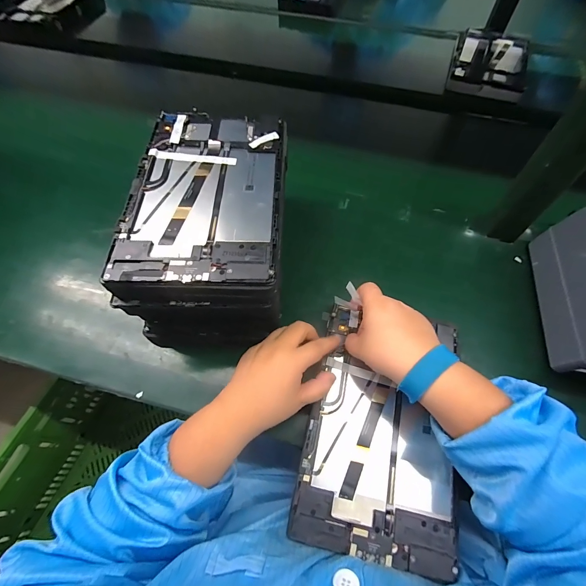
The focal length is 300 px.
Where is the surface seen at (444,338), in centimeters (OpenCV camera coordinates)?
(17.6, 5.4, 33.8)

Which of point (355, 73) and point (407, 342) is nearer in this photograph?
point (407, 342)

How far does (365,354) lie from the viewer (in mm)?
281

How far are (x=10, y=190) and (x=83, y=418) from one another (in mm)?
535

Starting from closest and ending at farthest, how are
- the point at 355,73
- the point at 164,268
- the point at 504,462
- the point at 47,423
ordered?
the point at 504,462 → the point at 164,268 → the point at 47,423 → the point at 355,73

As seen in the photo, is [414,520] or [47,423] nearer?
[414,520]

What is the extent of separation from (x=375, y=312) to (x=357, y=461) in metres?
0.15

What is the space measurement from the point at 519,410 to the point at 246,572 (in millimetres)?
231

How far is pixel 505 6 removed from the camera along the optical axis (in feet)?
2.42

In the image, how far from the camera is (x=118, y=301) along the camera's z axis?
0.29m

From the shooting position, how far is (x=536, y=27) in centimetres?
110.9

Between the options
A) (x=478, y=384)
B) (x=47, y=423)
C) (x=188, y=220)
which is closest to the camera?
(x=478, y=384)

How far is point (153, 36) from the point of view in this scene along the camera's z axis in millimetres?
1572

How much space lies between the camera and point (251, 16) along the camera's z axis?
4.971 feet

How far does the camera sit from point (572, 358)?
31.1cm

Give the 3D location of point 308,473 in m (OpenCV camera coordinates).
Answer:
(0.015, 0.174, 0.282)

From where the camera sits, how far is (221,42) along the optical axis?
5.234 feet

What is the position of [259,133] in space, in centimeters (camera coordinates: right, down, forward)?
(-3.8, -18.6, 36.5)

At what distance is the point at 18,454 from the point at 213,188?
680 millimetres

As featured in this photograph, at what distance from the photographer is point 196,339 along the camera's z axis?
0.37m

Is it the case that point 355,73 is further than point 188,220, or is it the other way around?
point 355,73

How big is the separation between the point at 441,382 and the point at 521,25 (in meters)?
1.59

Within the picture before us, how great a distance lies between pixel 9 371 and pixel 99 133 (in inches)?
48.23
